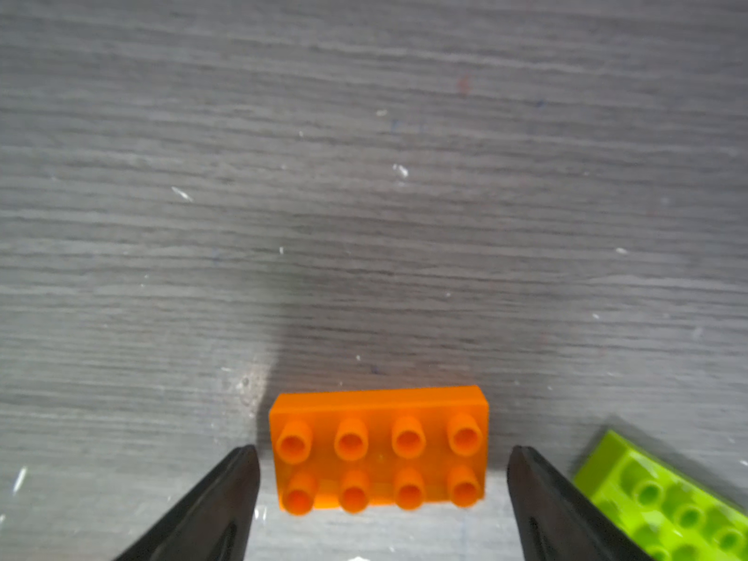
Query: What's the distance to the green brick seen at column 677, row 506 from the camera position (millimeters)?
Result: roughly 93 mm
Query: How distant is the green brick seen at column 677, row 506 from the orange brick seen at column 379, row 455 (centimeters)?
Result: roughly 9.0 cm
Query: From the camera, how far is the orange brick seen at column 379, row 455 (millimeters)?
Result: roughly 89 mm
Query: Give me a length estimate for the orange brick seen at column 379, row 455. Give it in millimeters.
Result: roughly 59 mm
